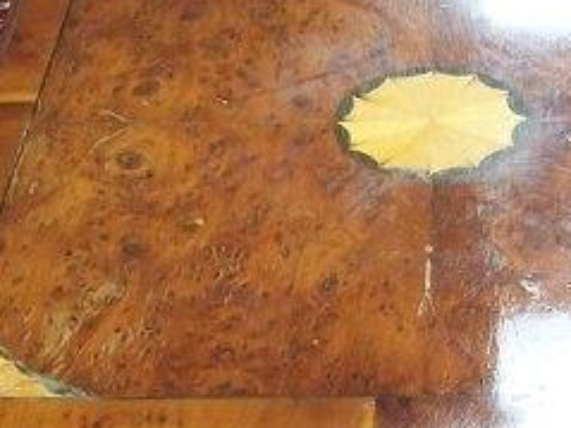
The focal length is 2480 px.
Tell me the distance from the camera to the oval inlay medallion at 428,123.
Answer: 1.38 meters
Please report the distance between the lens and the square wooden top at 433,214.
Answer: 1.32 meters
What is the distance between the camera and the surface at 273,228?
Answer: 1.32 meters
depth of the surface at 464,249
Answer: 1.30 meters
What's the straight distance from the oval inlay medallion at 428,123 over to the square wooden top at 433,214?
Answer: 0.08 meters
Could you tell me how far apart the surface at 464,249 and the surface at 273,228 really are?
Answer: 0.10 meters
